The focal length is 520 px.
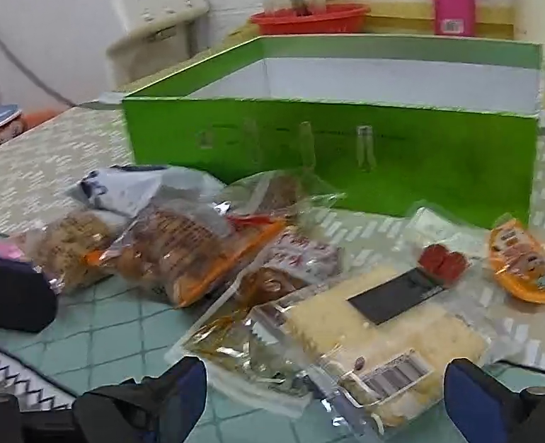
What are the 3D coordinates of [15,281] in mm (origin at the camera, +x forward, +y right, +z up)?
(135, -72, -16)

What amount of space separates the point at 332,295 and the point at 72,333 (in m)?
0.136

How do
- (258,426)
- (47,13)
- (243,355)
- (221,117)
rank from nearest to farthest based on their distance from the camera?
1. (258,426)
2. (243,355)
3. (221,117)
4. (47,13)

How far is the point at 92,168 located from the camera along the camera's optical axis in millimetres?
444

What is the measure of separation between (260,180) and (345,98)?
0.239 meters

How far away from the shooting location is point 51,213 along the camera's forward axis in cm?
37.3

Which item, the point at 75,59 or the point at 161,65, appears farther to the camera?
the point at 161,65

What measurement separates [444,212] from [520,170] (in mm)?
50

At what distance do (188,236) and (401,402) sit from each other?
0.123 metres

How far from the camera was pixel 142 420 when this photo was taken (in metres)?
0.092

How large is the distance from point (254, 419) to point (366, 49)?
372mm

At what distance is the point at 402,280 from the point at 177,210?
0.371 ft

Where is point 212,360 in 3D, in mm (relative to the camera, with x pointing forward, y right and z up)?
(213, -25, -57)

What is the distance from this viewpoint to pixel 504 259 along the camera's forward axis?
22.7 cm

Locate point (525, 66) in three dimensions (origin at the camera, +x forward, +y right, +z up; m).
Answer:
(0.397, 0.211, 0.134)

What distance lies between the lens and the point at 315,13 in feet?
2.449

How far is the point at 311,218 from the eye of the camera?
29.5cm

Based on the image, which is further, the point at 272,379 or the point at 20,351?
the point at 20,351

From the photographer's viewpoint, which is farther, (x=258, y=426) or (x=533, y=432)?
(x=258, y=426)

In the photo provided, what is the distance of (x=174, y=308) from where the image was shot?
0.253 metres

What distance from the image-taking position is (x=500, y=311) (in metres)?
0.216

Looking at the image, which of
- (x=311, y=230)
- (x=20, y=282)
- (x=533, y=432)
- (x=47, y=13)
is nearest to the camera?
(x=533, y=432)

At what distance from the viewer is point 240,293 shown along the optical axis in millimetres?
226
